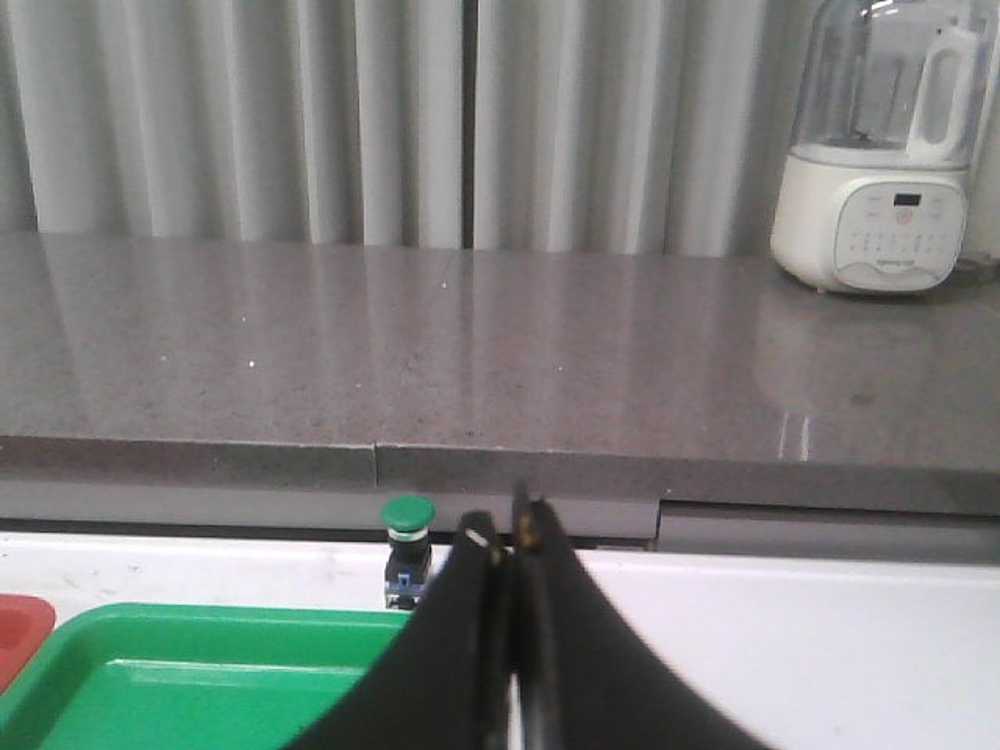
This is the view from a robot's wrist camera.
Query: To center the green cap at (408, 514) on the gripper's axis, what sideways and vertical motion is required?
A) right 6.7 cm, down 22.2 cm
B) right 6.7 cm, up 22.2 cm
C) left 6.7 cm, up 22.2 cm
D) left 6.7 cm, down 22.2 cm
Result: D
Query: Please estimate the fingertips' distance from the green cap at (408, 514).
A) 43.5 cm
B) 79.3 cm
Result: A
